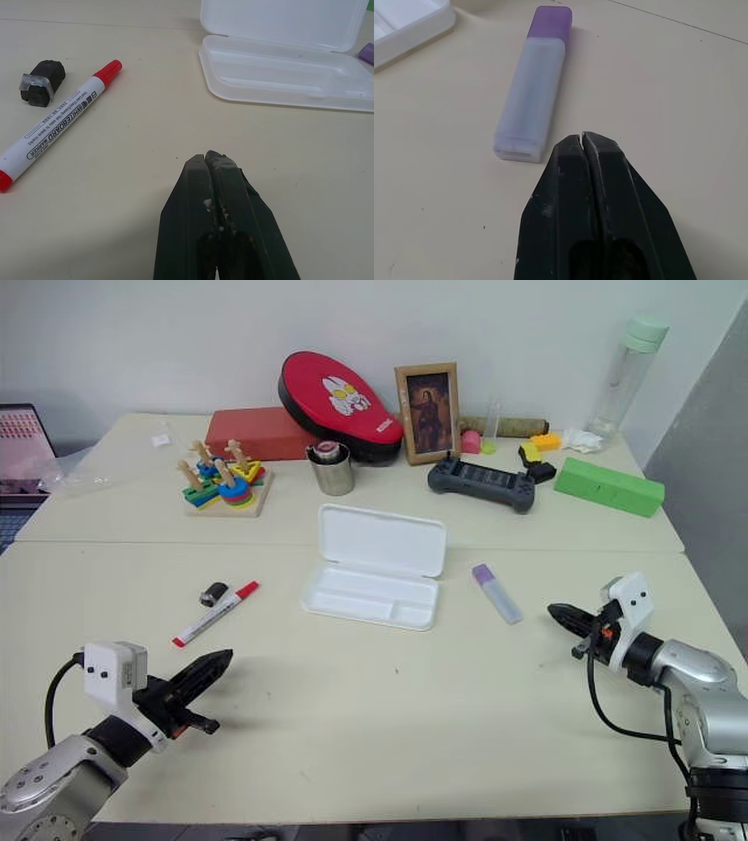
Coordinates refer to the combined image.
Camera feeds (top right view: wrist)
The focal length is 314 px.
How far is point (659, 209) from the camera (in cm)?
6.6
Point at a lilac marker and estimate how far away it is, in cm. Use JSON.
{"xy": [533, 87], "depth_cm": 17.5}
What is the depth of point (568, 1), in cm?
24.6
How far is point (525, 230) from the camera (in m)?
0.062
